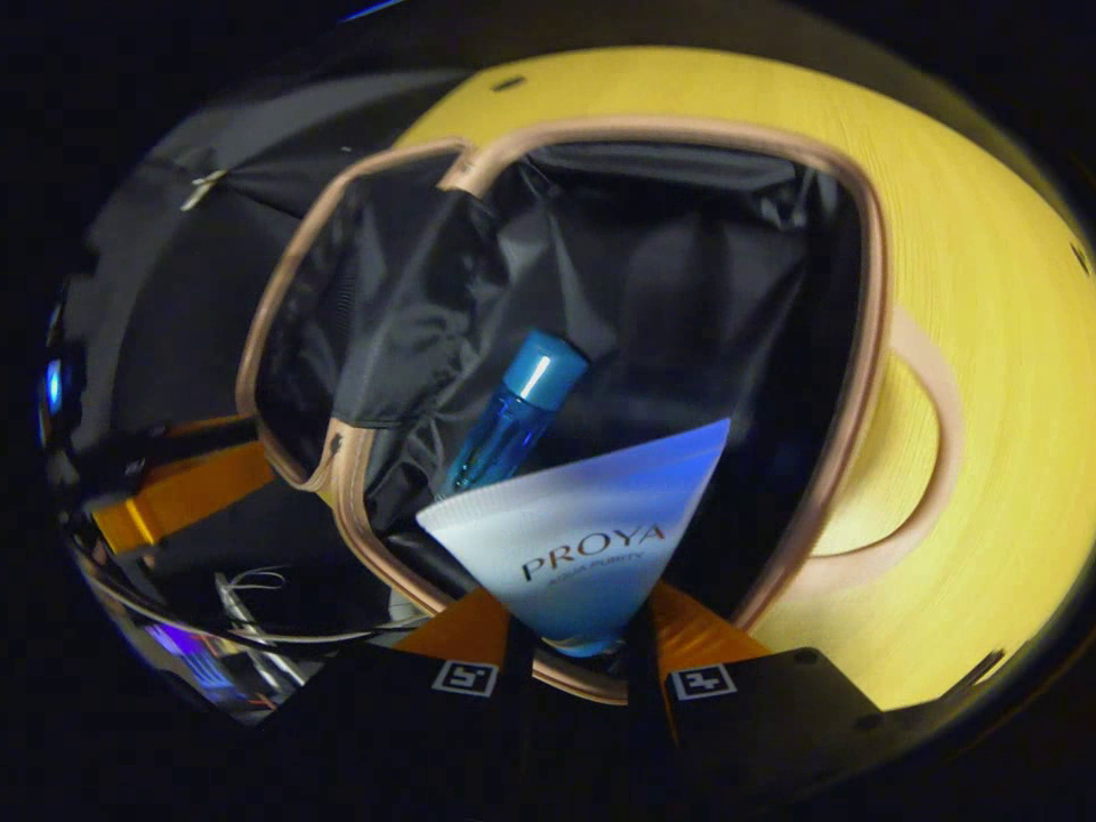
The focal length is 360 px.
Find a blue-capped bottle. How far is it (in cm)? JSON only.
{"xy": [546, 369], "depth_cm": 18.4}
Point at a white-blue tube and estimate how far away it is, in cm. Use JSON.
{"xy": [561, 534], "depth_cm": 7.7}
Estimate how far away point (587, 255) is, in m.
0.212
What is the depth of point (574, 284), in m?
0.213
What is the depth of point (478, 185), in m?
0.185
